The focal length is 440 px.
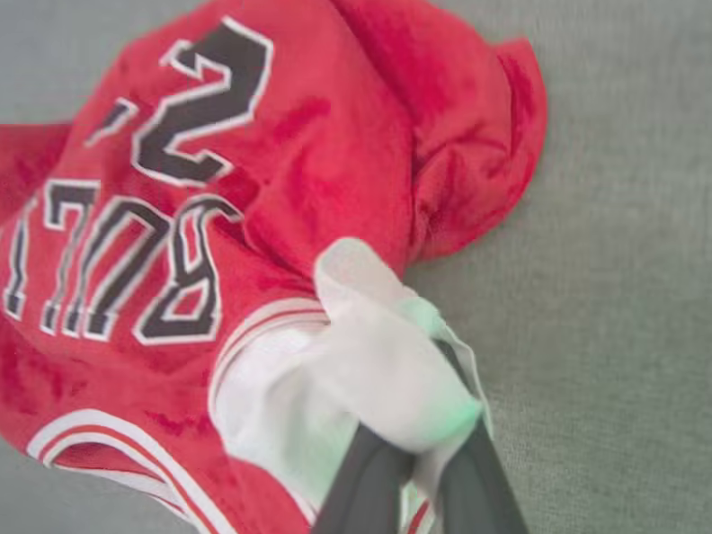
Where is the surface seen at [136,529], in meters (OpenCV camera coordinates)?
(-0.121, 0.145, 0.246)

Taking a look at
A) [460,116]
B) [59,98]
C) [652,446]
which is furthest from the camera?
[59,98]

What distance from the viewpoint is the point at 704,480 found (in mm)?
128

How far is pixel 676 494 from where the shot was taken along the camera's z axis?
131 mm

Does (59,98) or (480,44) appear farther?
(59,98)

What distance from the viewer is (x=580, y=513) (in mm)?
144

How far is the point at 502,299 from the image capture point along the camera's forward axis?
0.555 ft

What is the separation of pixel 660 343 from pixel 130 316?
205 mm

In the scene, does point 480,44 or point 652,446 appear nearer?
point 652,446

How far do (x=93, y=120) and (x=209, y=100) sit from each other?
6.6 centimetres

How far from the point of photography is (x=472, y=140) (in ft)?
0.574

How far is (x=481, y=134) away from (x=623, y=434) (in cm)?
12.5

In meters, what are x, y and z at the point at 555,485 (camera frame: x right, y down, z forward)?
(0.073, 0.081, 0.149)

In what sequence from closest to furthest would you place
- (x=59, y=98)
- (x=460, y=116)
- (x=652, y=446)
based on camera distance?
(x=652, y=446), (x=460, y=116), (x=59, y=98)

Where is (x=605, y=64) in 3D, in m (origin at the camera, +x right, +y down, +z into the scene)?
(0.100, -0.082, 0.173)

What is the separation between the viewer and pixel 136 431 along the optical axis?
0.196 m

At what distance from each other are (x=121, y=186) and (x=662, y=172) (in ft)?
0.732

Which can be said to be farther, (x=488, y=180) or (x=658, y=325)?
(x=488, y=180)

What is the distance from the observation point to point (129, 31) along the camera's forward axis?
33.4 cm

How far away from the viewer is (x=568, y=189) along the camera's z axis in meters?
0.167

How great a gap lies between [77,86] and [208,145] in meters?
0.209

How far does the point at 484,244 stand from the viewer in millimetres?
178

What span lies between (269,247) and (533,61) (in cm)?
13.2
